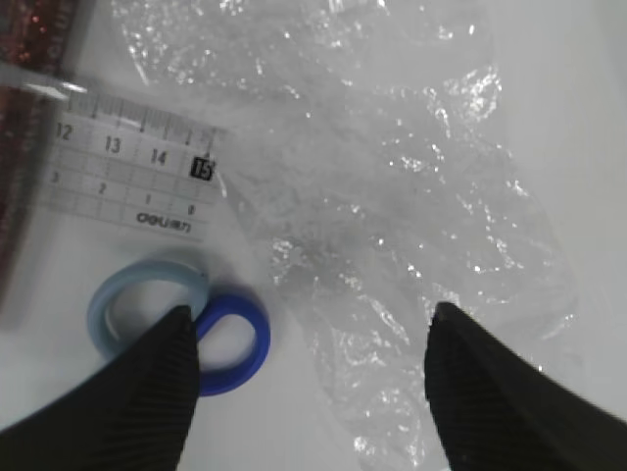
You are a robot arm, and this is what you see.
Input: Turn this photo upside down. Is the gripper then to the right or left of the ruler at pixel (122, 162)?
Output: Left.
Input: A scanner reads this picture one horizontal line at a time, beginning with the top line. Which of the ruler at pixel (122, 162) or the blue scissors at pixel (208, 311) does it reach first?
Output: The ruler.
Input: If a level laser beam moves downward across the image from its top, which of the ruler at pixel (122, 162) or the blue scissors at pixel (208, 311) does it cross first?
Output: The ruler.
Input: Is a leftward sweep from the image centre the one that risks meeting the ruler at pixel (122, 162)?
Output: Yes.
